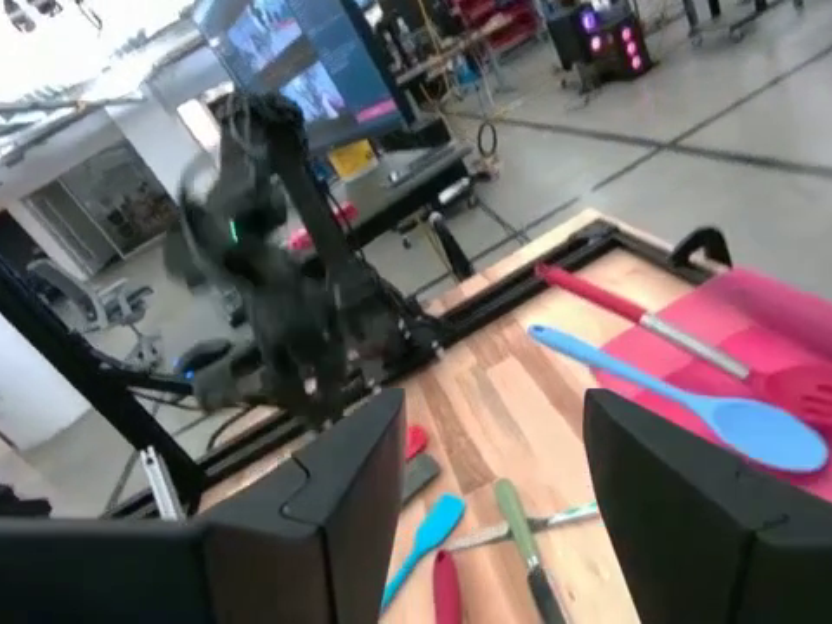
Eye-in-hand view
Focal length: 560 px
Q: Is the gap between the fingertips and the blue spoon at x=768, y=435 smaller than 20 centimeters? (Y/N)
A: N
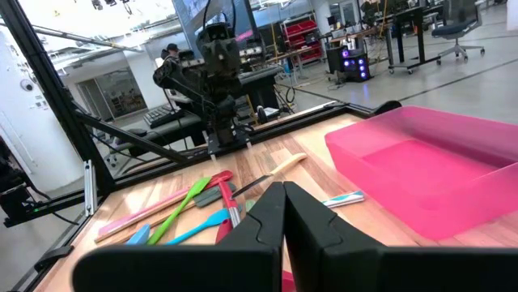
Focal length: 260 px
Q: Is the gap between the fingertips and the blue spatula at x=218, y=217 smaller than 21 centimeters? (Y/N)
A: N
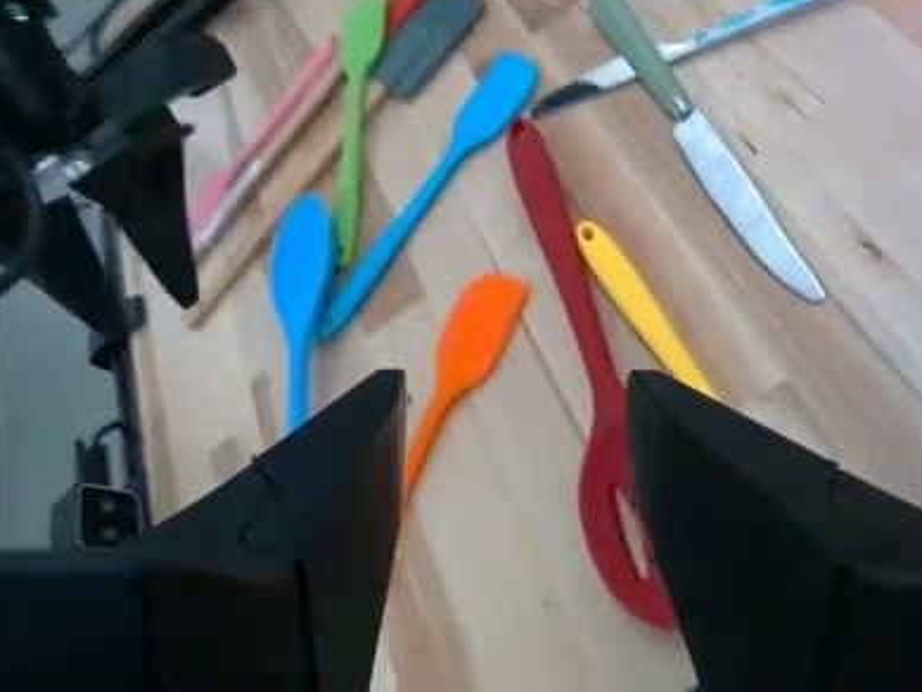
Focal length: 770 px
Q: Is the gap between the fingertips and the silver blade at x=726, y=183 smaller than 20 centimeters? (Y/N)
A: N
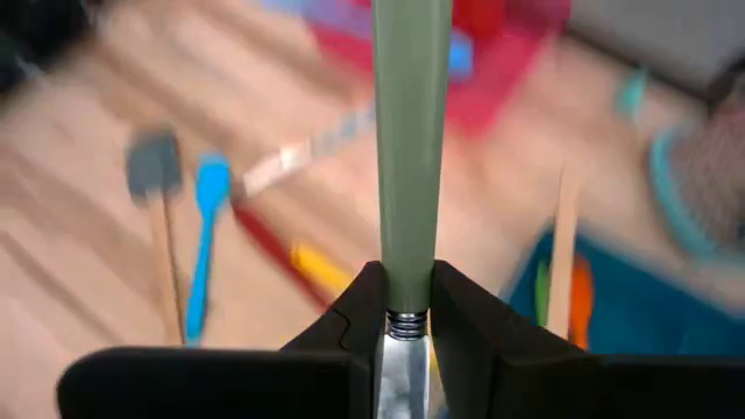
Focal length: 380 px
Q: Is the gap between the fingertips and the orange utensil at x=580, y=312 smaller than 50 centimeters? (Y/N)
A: Y
